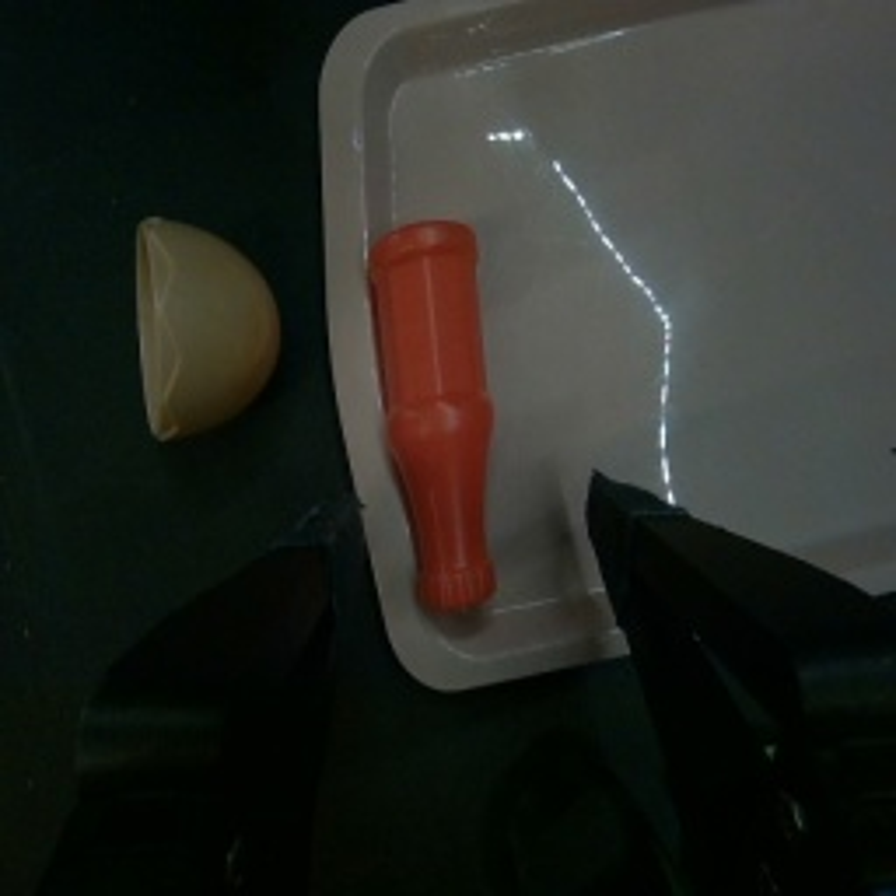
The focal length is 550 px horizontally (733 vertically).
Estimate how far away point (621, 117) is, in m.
0.173
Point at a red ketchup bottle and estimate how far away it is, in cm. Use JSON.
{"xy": [439, 414], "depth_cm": 14.5}
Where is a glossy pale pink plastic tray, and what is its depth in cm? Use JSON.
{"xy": [684, 215], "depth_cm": 17.2}
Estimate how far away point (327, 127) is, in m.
0.164
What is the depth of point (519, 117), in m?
0.172
